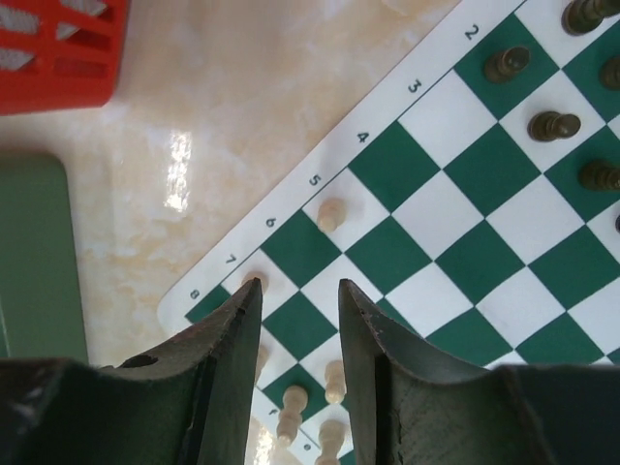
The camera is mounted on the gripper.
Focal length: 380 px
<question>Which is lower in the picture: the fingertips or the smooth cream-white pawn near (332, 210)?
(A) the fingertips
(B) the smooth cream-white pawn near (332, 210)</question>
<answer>A</answer>
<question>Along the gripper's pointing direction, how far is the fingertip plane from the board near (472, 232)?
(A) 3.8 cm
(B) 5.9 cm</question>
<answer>B</answer>
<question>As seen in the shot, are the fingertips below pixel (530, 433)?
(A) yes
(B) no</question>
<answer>B</answer>
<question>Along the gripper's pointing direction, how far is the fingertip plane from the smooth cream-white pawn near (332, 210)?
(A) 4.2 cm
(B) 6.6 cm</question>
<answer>B</answer>
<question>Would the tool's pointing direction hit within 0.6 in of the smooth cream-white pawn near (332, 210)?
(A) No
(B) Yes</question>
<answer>A</answer>
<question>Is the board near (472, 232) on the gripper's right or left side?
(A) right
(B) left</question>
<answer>A</answer>
